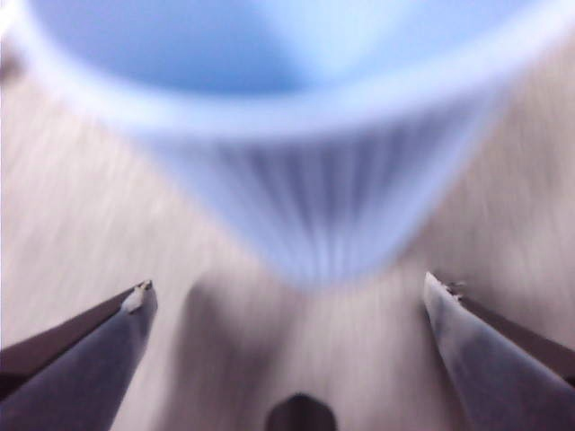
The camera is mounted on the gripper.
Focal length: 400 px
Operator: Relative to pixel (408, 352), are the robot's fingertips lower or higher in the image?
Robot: Higher
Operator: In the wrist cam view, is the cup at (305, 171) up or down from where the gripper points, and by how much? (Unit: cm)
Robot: Up by 5.8 cm
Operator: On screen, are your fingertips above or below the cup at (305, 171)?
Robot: Below
